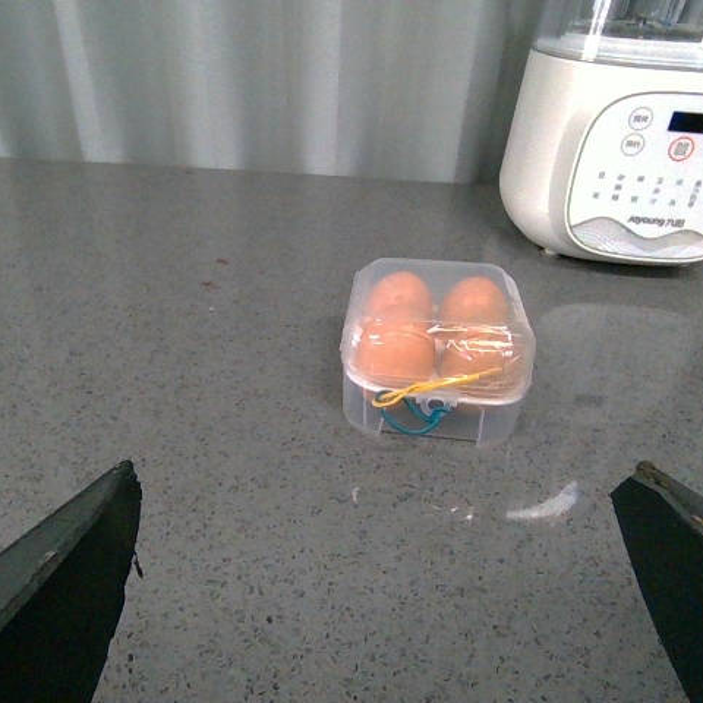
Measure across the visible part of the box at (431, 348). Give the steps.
Actual size ≈ 9.6 cm
Endpoints: (343, 339), (532, 360)
Size in the image = sqrt((532 - 343)^2 + (360 - 339)^2) = 190 px
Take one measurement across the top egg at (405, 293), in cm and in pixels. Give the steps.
Actual size ≈ 3.4 cm
Endpoints: (371, 291), (431, 296)
Size in the image = sqrt((431 - 371)^2 + (296 - 291)^2) = 60 px
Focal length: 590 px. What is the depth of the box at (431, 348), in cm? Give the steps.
Depth = focal length * actual size / size in the image = 590 * 9.6 / 190 = 29.8 cm
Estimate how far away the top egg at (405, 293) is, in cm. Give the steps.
Depth = focal length * actual size / size in the image = 590 * 3.4 / 60 = 33.4 cm
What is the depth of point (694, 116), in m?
0.43
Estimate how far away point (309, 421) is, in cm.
32.3
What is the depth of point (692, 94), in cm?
42.8
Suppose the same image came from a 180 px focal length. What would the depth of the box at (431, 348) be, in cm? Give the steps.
Depth = focal length * actual size / size in the image = 180 * 9.6 / 190 = 9.1 cm
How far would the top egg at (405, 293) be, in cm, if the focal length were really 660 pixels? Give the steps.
Depth = focal length * actual size / size in the image = 660 * 3.4 / 60 = 37.4 cm
